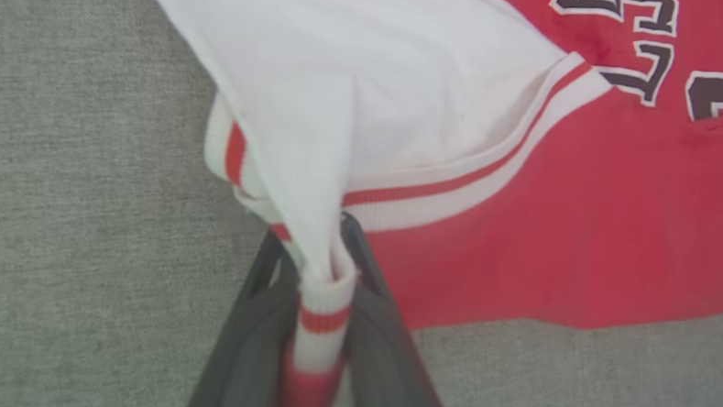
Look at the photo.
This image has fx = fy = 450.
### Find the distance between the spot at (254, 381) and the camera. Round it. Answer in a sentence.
The spot at (254, 381) sits 6 centimetres from the camera.

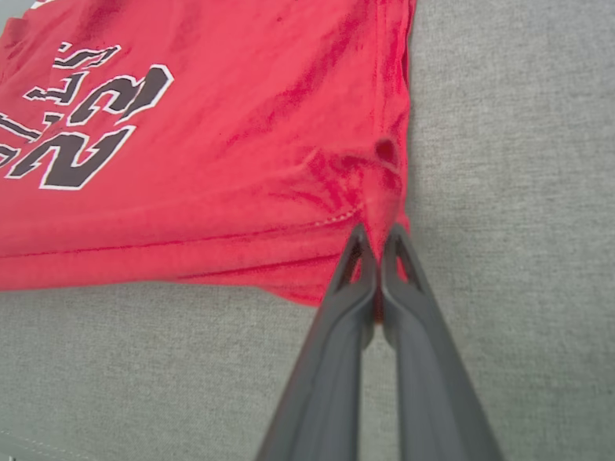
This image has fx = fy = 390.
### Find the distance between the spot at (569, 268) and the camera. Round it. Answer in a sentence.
The spot at (569, 268) sits 12 centimetres from the camera.

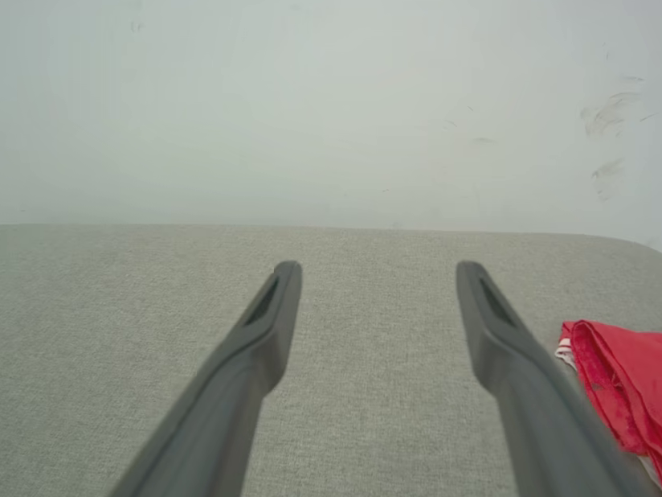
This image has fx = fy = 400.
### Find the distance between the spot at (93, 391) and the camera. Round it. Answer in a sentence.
The spot at (93, 391) sits 32 centimetres from the camera.

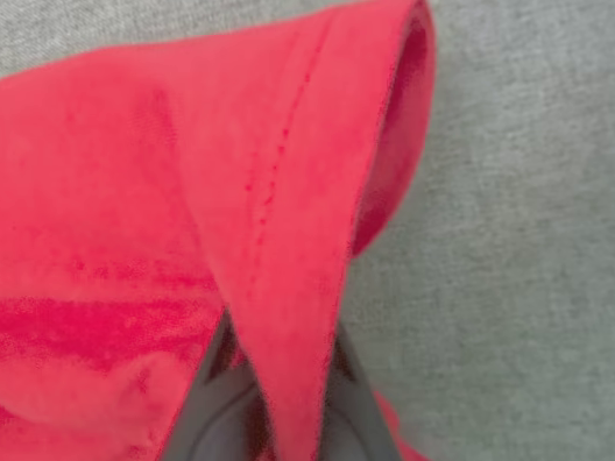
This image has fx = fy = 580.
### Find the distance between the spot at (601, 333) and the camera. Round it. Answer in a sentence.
The spot at (601, 333) sits 13 centimetres from the camera.

